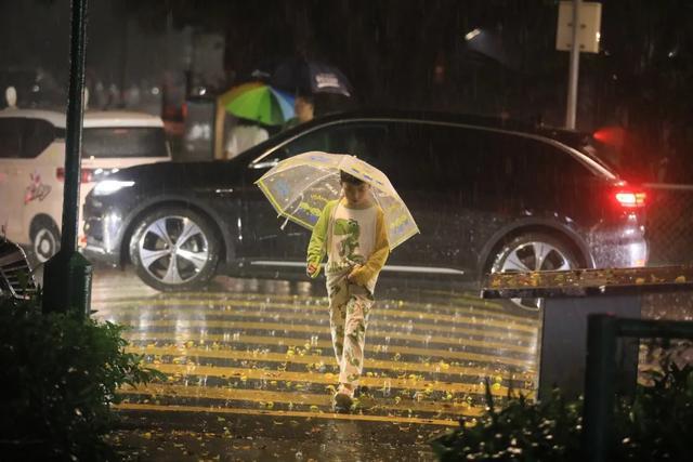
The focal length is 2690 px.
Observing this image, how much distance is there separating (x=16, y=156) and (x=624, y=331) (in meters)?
23.6

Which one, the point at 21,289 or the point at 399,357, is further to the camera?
the point at 399,357

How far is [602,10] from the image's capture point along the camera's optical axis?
4200 centimetres

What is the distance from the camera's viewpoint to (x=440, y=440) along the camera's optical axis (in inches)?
426

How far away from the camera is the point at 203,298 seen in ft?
88.1

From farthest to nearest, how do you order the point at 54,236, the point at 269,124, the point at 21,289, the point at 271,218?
the point at 269,124
the point at 54,236
the point at 271,218
the point at 21,289

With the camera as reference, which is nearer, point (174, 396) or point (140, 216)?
point (174, 396)

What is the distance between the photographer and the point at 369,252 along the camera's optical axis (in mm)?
17328

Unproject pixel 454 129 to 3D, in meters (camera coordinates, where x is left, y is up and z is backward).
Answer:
(-1.12, 1.06, -28.11)

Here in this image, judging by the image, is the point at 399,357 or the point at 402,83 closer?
the point at 399,357

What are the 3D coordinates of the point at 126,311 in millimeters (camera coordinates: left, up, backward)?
(2033, -739, -24859)

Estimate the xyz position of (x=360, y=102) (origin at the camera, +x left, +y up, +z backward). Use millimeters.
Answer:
(-249, 2366, -49469)

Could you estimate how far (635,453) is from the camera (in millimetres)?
10000

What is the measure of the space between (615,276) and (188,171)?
48.4ft

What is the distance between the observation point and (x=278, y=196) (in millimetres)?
19234

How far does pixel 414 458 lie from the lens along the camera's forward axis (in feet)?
48.0

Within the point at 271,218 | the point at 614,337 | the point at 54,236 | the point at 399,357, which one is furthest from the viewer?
the point at 54,236

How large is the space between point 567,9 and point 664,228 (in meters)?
3.22

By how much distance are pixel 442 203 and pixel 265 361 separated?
6.96 meters

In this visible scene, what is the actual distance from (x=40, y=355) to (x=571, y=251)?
49.1 feet

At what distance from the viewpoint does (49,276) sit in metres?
15.0

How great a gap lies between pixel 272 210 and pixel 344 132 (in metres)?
1.17

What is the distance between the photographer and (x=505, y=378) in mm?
20375
